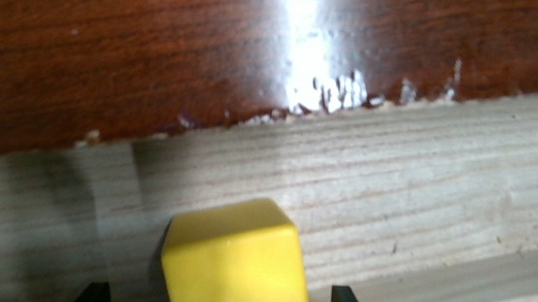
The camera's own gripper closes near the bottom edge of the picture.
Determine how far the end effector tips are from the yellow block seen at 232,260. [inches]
1.6 in

